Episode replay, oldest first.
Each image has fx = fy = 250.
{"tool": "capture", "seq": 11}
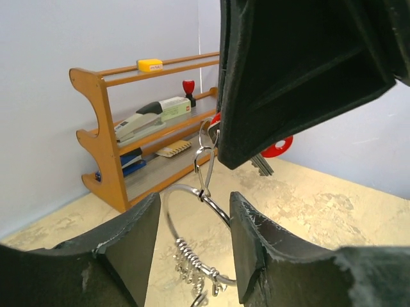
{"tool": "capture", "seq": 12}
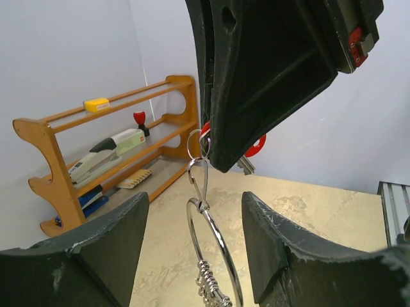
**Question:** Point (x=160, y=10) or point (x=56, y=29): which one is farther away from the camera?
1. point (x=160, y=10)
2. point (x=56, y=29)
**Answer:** 1. point (x=160, y=10)

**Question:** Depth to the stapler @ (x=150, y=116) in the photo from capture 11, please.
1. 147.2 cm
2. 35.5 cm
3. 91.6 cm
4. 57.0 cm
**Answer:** 4. 57.0 cm

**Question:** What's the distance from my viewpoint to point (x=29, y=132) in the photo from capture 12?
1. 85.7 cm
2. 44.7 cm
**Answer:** 2. 44.7 cm

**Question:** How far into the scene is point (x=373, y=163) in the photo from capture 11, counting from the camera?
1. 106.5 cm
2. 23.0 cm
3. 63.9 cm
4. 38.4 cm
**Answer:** 3. 63.9 cm

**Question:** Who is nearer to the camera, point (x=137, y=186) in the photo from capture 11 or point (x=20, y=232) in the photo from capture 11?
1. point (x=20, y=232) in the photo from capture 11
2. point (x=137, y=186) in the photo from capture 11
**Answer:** 1. point (x=20, y=232) in the photo from capture 11

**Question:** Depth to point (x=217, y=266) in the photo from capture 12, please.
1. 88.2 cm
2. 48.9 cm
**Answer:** 2. 48.9 cm

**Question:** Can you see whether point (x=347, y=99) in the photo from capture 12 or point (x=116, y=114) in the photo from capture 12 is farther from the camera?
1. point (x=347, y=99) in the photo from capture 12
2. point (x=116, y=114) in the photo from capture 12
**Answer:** 2. point (x=116, y=114) in the photo from capture 12

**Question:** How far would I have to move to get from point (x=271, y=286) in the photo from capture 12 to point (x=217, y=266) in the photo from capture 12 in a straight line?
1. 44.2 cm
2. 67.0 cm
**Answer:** 1. 44.2 cm

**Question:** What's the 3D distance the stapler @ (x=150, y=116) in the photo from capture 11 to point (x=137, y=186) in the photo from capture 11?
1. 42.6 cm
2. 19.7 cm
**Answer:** 2. 19.7 cm

